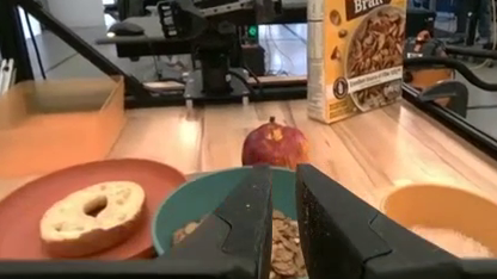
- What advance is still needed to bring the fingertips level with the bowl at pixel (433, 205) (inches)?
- 5.0 inches
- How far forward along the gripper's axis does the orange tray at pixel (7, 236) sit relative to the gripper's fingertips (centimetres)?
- 20.0 centimetres
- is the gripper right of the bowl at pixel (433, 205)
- no
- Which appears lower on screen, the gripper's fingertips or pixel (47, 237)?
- pixel (47, 237)
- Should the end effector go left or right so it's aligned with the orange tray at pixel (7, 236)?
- left
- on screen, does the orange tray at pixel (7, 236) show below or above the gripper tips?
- below
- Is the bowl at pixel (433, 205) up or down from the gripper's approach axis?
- down
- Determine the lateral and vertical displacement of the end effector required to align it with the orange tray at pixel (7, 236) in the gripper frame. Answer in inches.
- left 9.4 inches, down 7.1 inches
